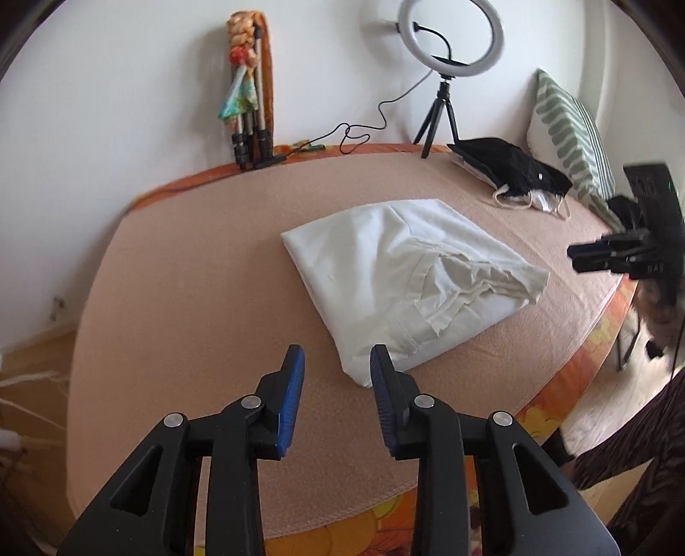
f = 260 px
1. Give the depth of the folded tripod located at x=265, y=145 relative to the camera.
Approx. 44.5 cm.
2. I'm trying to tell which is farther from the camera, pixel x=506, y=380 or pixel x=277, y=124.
Pixel x=277, y=124.
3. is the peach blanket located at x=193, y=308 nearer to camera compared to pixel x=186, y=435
No.
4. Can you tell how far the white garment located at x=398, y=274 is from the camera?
Approx. 21.5 cm.
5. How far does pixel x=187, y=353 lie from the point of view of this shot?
Approx. 19.4 cm.
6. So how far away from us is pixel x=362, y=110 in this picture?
Approx. 51.7 cm.
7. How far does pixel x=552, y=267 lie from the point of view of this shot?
Approx. 27.7 cm.
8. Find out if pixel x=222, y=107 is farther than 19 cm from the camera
Yes.
